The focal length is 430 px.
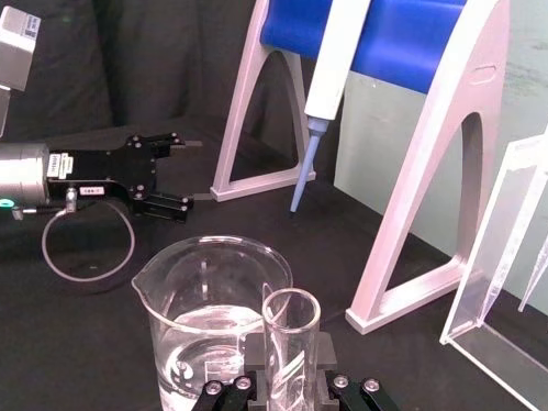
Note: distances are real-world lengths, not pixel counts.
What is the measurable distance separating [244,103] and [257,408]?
0.453m

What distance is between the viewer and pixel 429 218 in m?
0.882

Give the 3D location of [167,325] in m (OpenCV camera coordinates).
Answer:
(-0.058, 0.065, 0.230)

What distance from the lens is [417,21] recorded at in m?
0.344

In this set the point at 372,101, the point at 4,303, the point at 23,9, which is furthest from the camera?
the point at 372,101

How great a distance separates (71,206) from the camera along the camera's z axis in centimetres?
37.1

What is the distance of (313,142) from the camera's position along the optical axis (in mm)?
417

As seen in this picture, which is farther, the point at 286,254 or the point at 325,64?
the point at 286,254

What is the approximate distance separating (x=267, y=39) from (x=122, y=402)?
40.3 centimetres

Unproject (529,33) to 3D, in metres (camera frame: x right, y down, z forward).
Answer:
(0.373, -0.251, 0.647)

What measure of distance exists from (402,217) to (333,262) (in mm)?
158

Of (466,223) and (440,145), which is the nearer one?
(440,145)

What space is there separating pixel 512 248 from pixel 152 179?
0.308 m

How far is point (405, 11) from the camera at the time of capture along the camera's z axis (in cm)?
35.2

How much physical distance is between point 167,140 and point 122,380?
23.8cm

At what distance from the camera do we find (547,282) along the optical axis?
0.715 meters

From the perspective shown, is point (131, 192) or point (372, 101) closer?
point (131, 192)

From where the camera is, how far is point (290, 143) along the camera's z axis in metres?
1.009

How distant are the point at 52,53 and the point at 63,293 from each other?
47.2 cm

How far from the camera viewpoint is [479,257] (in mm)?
341

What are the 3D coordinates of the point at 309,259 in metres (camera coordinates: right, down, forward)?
(0.040, 0.062, 0.496)

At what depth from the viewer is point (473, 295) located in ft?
1.184

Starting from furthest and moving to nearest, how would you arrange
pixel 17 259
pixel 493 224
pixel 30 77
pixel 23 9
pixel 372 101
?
pixel 372 101 → pixel 30 77 → pixel 23 9 → pixel 17 259 → pixel 493 224
